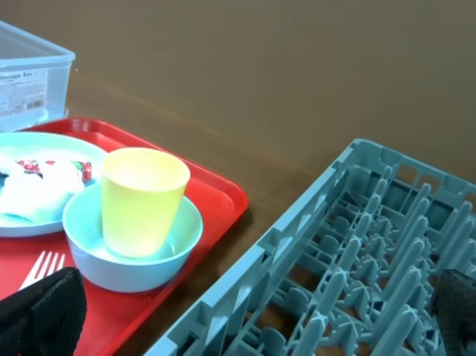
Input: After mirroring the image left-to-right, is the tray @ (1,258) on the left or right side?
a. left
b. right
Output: b. right
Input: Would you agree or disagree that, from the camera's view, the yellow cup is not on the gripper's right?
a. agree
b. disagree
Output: a. agree
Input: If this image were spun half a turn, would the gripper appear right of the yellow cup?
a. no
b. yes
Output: a. no
